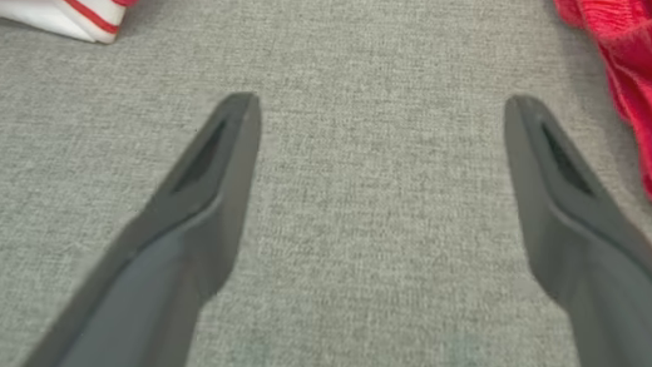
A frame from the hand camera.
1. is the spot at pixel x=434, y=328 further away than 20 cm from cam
no
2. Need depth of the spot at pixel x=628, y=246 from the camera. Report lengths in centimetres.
It's 7.3 cm away.
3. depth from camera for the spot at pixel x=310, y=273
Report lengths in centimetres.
16.3 cm.
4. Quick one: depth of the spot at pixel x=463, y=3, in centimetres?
21.7 cm.
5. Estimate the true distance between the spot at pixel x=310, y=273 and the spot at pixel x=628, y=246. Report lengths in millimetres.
The distance is about 100 mm.
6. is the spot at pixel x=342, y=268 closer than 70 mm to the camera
no
